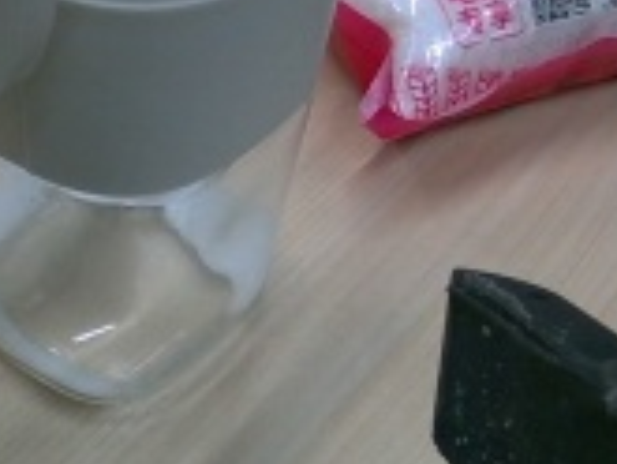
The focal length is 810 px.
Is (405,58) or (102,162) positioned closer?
(102,162)

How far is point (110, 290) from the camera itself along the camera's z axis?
8.00 inches

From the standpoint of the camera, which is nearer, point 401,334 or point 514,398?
point 514,398

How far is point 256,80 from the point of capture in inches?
5.45

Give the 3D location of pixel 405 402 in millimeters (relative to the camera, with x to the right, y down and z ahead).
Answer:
(22, 42, 205)

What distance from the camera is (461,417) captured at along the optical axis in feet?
0.330

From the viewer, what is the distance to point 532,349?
0.287 ft

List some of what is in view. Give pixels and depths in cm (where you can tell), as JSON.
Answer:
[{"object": "bag", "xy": [506, 9], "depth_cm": 26.7}, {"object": "jar", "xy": [129, 245]}]

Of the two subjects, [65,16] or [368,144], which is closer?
[65,16]

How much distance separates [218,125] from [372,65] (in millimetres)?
145

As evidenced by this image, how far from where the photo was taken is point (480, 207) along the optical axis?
26.5cm

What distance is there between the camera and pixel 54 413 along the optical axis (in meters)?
0.179

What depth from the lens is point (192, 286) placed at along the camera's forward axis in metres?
0.210

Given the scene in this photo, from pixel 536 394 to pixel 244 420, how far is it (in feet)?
0.371

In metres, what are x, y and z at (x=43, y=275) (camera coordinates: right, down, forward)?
(-0.066, 0.011, 0.195)

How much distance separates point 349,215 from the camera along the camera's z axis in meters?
0.251

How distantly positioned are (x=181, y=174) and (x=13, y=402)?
0.260 feet

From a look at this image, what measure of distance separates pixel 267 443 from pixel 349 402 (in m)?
0.025
